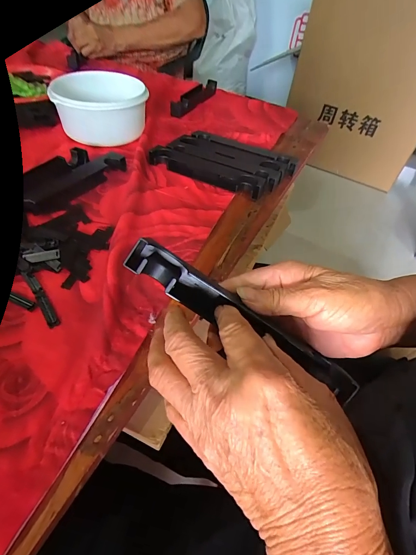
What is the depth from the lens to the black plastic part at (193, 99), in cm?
71.1
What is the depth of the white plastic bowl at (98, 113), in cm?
56.1
